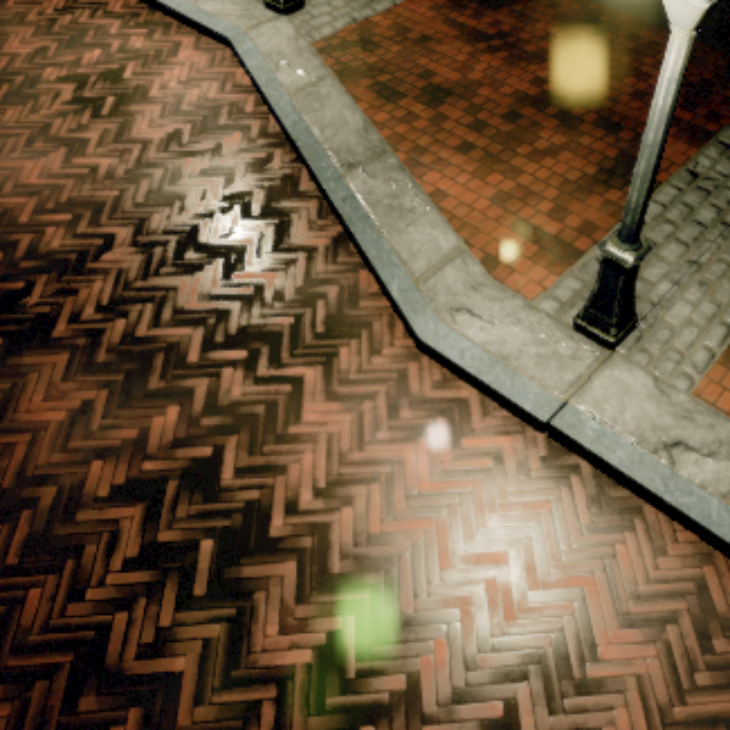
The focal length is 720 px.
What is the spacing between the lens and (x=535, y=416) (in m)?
4.94

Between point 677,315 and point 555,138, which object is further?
point 555,138

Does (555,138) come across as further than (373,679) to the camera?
Yes

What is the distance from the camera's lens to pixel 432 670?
411 centimetres

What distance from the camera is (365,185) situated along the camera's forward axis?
6.71 meters

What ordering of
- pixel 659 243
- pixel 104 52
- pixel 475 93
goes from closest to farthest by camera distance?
pixel 659 243
pixel 475 93
pixel 104 52

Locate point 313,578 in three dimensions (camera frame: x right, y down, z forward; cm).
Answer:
(-27, 128, 452)

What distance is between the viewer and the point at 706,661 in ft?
13.0

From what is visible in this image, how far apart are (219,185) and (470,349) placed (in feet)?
10.4

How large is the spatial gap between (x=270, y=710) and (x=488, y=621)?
4.18ft

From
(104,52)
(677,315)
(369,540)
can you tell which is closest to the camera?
(369,540)

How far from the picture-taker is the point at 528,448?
16.3 feet

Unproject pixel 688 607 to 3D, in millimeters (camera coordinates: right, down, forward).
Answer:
(1966, 1465, 4162)

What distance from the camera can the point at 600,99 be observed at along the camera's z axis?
752 centimetres

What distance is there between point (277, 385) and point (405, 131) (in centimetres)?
329

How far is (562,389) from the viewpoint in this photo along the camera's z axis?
16.6ft

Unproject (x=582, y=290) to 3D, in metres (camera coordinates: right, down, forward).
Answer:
(1.81, -0.61, 5.68)

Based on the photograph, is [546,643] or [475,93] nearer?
[546,643]

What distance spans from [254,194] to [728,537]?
5.01 m

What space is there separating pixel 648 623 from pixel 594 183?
4.15 m

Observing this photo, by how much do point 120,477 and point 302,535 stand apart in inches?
51.3

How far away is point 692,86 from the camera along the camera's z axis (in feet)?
25.1

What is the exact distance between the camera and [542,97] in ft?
24.9
